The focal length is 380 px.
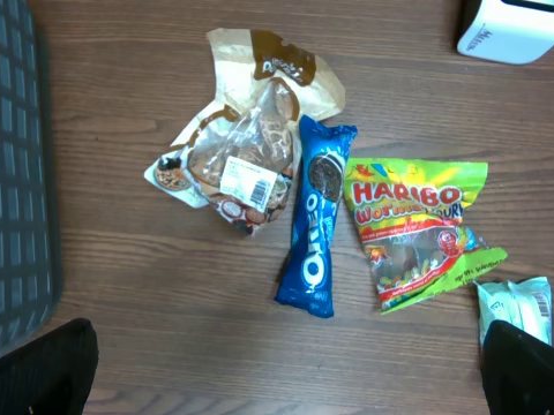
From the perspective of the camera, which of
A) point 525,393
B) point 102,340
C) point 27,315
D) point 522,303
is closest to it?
point 525,393

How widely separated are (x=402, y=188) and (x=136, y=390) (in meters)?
0.35

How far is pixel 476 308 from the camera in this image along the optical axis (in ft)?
1.29

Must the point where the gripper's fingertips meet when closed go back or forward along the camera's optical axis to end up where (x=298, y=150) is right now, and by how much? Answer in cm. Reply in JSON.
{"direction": "forward", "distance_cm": 28.0}

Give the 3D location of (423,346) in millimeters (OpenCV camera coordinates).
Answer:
(155, 147, 391)

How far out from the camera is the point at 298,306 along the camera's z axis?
1.194ft

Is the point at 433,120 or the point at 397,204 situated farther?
the point at 433,120

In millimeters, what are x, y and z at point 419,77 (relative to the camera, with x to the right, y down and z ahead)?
(158, -144, 411)

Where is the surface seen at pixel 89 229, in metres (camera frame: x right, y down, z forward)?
(-0.199, 0.024, 0.400)

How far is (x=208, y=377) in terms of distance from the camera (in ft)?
1.28

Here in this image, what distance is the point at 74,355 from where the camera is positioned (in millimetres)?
87

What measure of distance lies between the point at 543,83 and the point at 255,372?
44.7 cm

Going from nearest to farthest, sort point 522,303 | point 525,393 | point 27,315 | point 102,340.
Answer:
point 525,393 < point 27,315 < point 522,303 < point 102,340

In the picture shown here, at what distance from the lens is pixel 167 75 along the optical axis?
0.41 meters

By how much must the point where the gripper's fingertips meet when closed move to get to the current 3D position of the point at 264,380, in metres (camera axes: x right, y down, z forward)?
(-0.013, 0.147, 0.294)

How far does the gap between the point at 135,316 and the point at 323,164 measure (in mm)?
251

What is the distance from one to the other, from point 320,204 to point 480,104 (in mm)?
220

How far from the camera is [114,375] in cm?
39.0

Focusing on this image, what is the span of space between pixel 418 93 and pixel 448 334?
0.26 metres

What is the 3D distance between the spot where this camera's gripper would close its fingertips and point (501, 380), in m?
0.05

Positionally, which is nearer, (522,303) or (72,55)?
(522,303)

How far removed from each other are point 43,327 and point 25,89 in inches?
9.45

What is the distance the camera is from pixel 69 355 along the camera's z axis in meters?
0.09

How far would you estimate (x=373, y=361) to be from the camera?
1.280ft

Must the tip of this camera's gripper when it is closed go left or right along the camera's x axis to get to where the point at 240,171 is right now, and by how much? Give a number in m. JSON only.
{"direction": "left", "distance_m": 0.035}

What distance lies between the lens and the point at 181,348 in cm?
39.1

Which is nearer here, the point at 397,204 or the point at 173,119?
the point at 397,204
